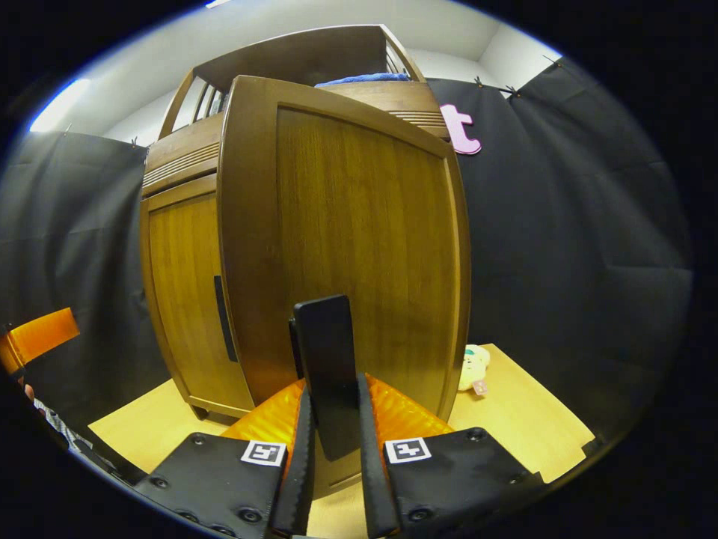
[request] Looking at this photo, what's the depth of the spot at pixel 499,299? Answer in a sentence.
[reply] It's roughly 0.833 meters from the lens.
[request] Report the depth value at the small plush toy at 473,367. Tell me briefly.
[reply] 0.586 meters or so.
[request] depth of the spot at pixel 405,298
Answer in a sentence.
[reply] The camera is 0.214 meters from the spot at pixel 405,298.
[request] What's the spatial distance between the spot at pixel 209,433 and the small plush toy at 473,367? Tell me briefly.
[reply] Estimated: 0.745 meters.
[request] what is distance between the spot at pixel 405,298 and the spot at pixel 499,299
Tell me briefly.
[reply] Roughly 0.819 meters in a straight line.
